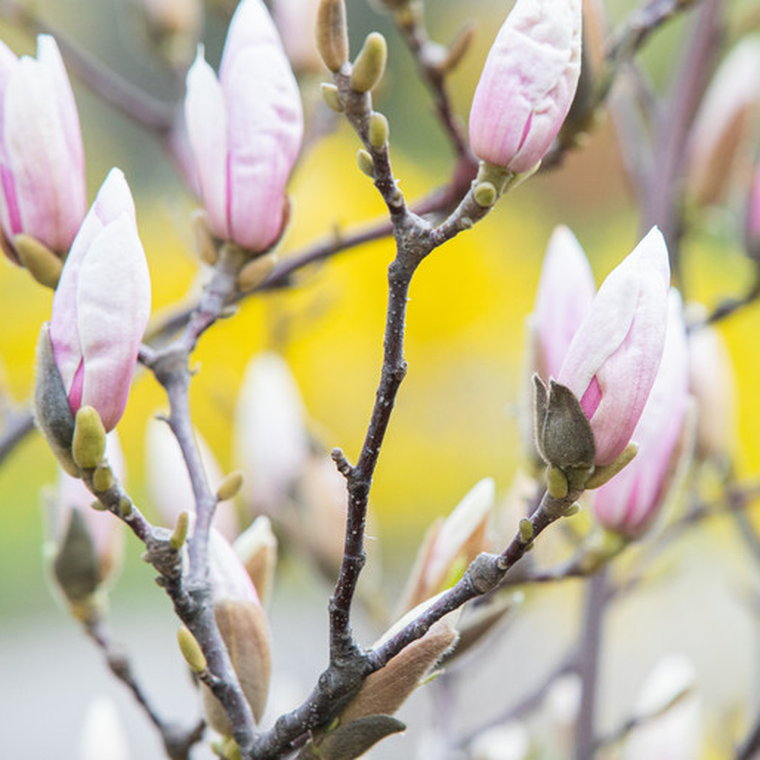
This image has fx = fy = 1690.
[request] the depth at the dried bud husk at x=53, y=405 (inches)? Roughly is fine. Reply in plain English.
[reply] It's 11 inches away.
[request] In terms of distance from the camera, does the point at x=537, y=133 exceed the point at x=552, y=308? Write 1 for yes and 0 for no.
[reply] 0
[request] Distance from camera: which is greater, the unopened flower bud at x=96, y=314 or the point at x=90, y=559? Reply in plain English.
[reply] The point at x=90, y=559 is further.
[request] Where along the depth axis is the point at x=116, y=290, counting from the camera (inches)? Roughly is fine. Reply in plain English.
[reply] Its depth is about 11 inches.
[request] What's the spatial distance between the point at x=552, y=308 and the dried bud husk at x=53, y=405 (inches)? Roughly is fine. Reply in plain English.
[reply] My estimate is 4 inches.
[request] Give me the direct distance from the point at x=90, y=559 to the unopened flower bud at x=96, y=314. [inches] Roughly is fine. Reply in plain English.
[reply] Best guess: 3 inches.
